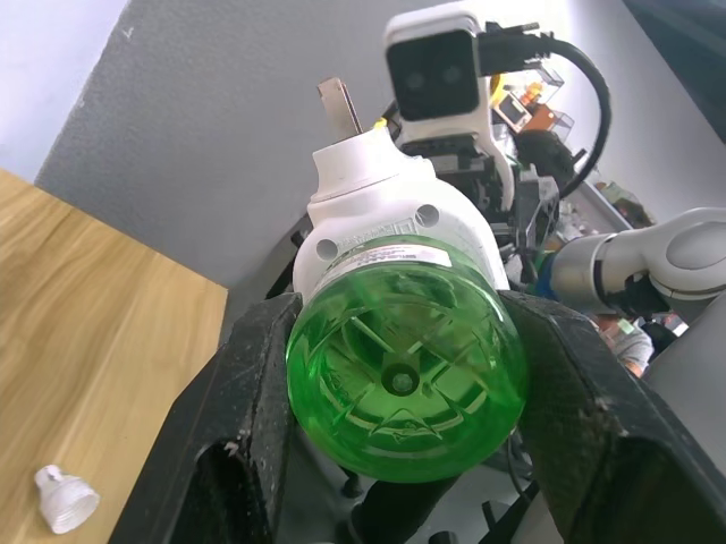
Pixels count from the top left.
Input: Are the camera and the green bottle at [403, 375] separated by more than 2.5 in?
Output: yes
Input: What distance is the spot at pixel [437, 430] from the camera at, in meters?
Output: approx. 0.084 m
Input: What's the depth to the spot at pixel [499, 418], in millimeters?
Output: approx. 81 mm
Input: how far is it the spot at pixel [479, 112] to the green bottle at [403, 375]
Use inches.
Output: approx. 6.3 in
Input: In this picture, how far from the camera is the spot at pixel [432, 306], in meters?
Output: approx. 0.079 m
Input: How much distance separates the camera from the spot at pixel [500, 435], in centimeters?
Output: approx. 8.2 cm
